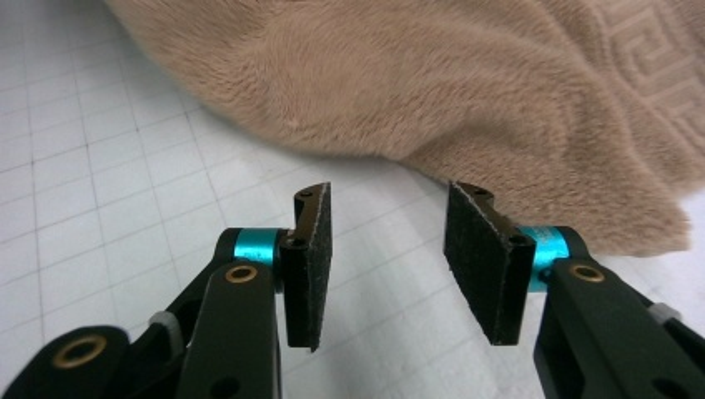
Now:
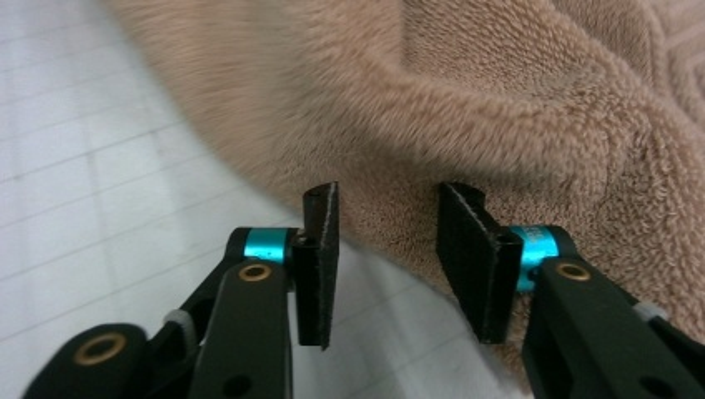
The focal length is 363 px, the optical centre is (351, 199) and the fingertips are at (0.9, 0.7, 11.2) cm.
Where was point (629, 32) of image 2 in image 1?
[581, 24]
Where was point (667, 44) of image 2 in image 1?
[609, 32]
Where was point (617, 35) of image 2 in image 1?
[572, 27]
